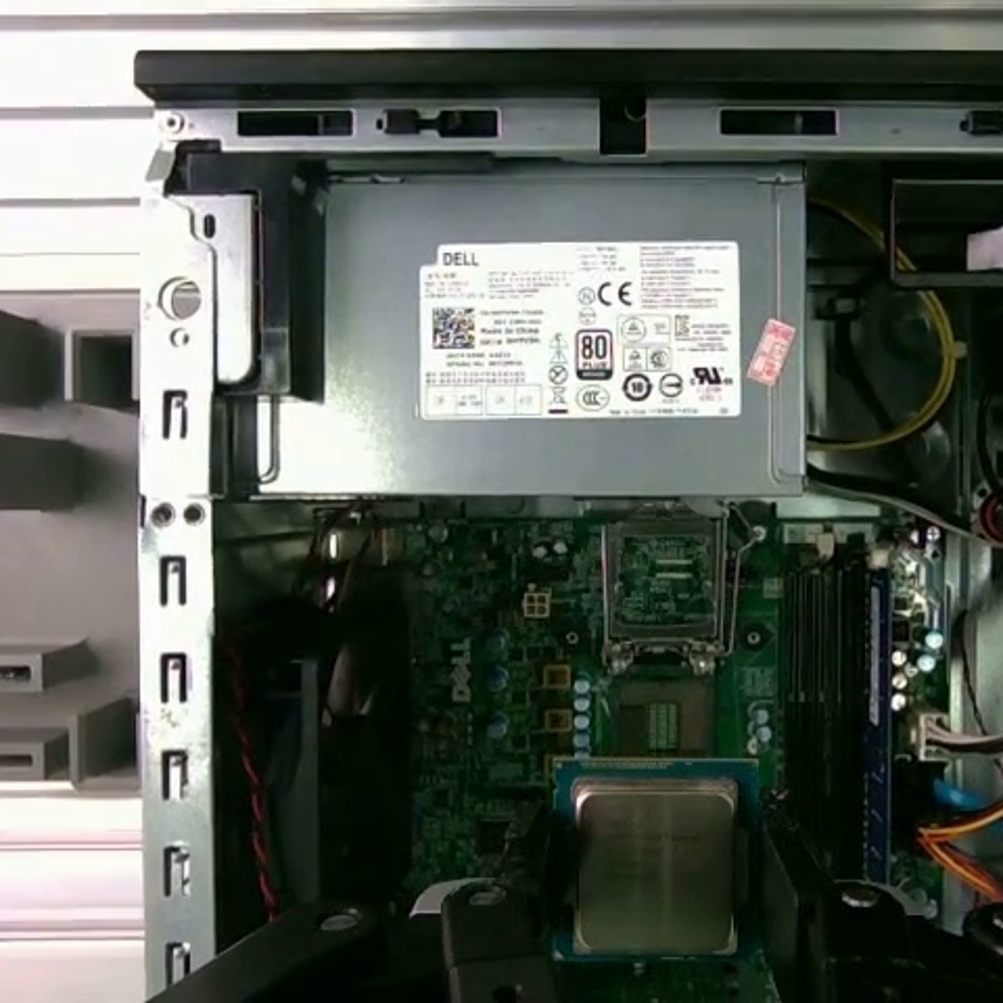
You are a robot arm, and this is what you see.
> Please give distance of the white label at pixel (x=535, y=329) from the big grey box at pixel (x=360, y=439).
Roughly 5.0 cm
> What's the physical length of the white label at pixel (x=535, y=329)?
Roughly 7.7 cm
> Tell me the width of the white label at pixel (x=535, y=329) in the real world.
Roughly 4.1 cm
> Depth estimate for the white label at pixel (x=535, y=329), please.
Roughly 20.0 cm
